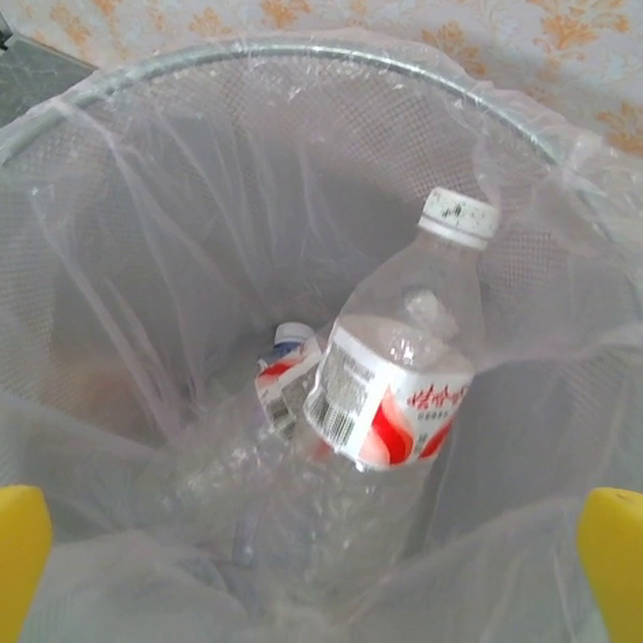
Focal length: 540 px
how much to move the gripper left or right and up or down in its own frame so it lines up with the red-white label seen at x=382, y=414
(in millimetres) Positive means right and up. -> 30, -67
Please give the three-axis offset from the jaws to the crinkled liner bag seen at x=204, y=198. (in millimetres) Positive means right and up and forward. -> -57, 2, 212
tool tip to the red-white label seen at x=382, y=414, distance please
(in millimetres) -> 138
